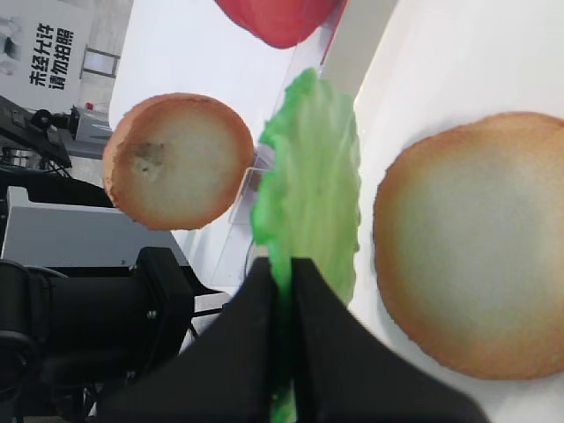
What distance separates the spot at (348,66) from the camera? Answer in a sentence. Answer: It's about 229 mm away.
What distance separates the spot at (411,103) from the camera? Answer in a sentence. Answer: It's about 208 mm away.
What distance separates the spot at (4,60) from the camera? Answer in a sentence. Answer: It's about 2309 mm away.
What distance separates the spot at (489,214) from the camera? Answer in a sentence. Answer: It's about 154 mm away.
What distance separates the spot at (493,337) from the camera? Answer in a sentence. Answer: It's about 149 mm away.
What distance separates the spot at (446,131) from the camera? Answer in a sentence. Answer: It's about 175 mm away.
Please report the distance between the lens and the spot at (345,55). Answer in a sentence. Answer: The camera is 227 mm from the spot at (345,55).
